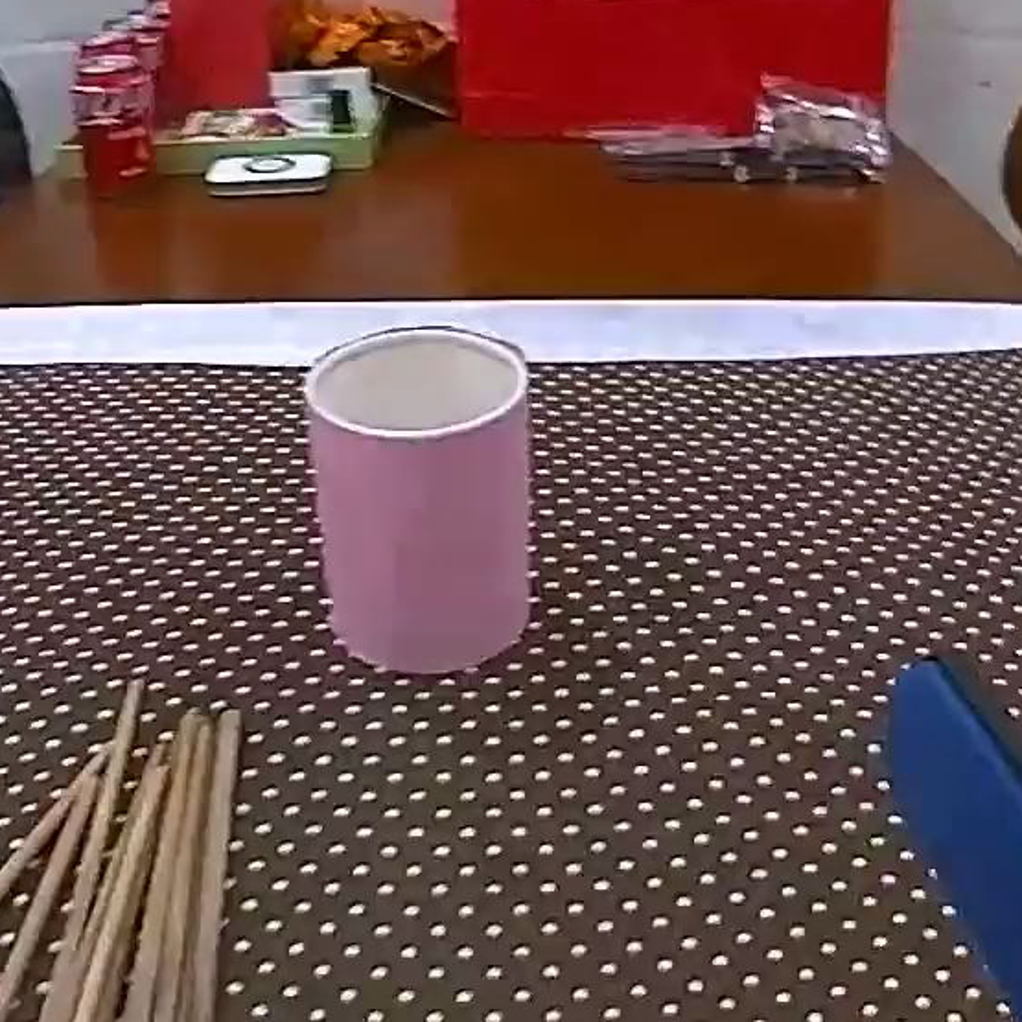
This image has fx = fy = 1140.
width of the pink cup at 406,536 in scene = 3.1 inches
the pink cup at 406,536 actual length = 5.3 inches
the pink cup at 406,536 camera depth = 15.8 inches
